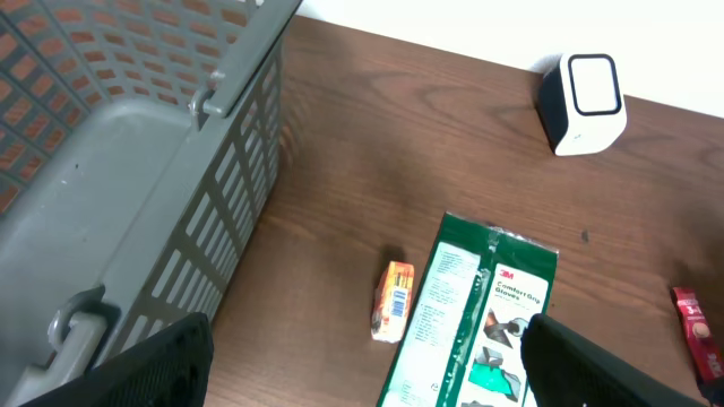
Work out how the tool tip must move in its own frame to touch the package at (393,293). Right by 3.0 centimetres / down by 16.8 centimetres / forward by 21.7 centimetres
